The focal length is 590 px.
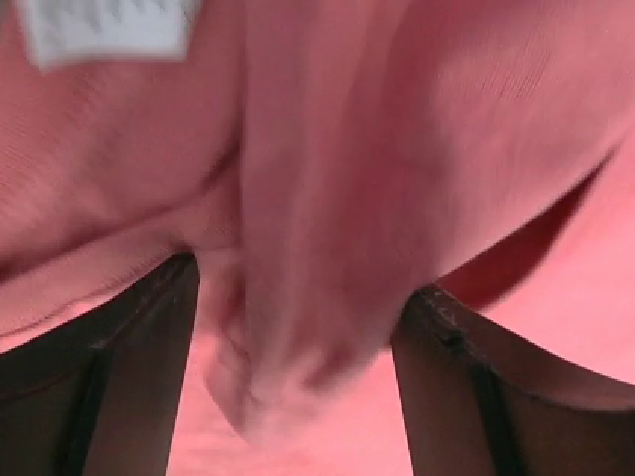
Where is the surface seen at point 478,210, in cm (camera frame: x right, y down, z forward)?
(3.7, -0.6, 13.8)

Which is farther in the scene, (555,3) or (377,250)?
(377,250)

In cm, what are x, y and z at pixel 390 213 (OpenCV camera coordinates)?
(1.7, -0.6, 13.7)

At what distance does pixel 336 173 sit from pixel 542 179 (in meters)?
0.049

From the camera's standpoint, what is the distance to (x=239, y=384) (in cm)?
17.2

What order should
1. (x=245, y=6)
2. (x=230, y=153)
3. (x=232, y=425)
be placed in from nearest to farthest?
(x=245, y=6), (x=230, y=153), (x=232, y=425)

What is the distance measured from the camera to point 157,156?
126mm

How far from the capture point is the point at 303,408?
171mm

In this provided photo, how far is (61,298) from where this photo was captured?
5.54 inches

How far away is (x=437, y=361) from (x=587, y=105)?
73mm

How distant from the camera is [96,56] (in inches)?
4.29

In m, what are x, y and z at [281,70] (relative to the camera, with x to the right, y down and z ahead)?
(-0.007, -0.034, 0.118)

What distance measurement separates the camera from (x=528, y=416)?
63mm

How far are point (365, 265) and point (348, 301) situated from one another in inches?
0.43

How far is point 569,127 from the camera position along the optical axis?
13.5 centimetres

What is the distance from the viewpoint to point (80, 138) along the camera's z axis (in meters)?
0.118

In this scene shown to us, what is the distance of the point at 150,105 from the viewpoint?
0.390ft

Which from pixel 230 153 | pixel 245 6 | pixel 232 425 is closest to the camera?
pixel 245 6

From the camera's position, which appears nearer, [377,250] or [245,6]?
[245,6]

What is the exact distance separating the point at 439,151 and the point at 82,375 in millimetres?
87

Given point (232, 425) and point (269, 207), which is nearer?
point (269, 207)

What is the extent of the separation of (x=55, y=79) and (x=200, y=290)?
0.067 m

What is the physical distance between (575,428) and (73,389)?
0.181 feet
